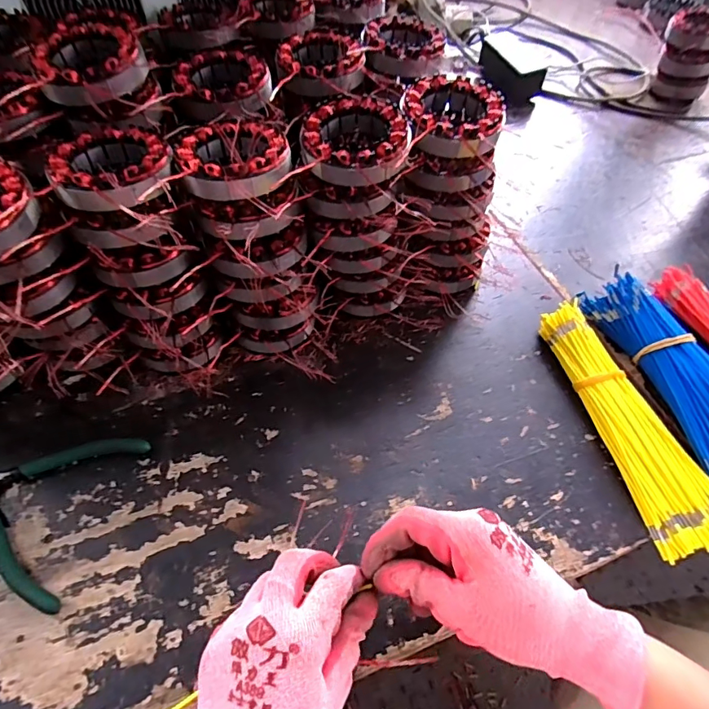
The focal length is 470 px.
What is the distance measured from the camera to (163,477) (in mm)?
392

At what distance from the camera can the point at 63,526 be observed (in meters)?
0.36

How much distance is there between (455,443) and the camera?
1.380 feet

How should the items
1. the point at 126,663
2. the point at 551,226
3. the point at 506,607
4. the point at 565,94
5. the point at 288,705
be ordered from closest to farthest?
the point at 288,705, the point at 506,607, the point at 126,663, the point at 551,226, the point at 565,94

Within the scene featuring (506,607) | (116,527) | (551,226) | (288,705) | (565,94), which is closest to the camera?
(288,705)

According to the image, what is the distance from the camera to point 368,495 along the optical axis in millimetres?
389

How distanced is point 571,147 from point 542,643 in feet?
2.33

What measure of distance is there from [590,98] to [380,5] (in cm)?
46.7

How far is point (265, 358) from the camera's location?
46.7 centimetres

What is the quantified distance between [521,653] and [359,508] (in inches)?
6.35

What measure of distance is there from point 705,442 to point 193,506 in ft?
1.43

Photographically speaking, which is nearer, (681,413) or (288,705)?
(288,705)

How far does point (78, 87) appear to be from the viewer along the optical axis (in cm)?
36.9

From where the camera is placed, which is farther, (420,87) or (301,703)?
(420,87)

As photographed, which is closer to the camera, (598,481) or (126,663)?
(126,663)

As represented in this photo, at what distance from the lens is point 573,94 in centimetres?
83.6

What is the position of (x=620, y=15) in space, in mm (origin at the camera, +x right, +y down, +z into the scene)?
(562, -716, 990)

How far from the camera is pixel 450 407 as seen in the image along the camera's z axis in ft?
1.45

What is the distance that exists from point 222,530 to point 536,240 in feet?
1.59

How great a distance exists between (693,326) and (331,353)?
0.38 metres

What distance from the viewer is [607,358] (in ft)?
1.47

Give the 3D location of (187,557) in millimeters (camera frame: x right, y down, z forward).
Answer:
(-126, 153, 353)

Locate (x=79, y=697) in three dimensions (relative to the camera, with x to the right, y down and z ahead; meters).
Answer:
(-0.175, 0.218, 0.298)
